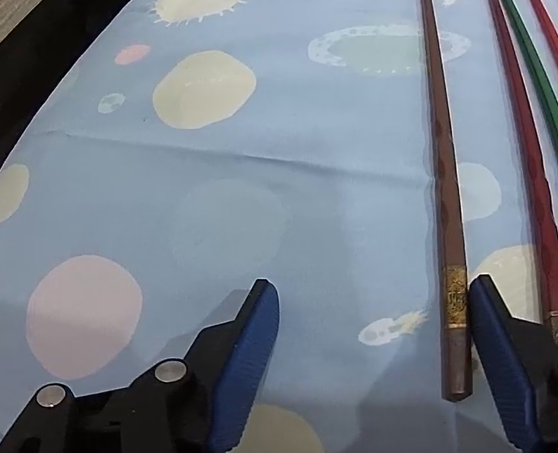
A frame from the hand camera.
Prompt: nearer the camera? pixel (222, 53) or pixel (315, 112)
Response: Pixel (315, 112)

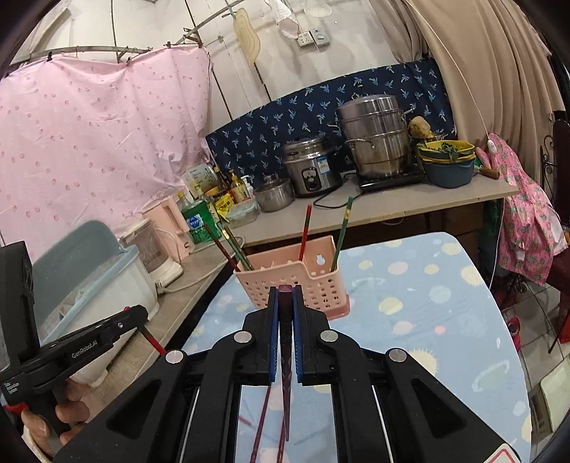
Prompt: nearer the camera? pixel (104, 170) or pixel (329, 415)
Response: Pixel (329, 415)

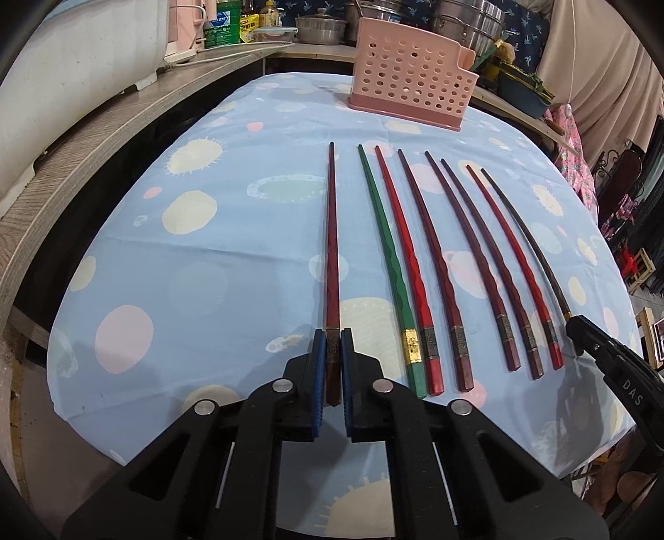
Prompt: nearer the camera? pixel (415, 130) or pixel (154, 182)
Response: Pixel (154, 182)

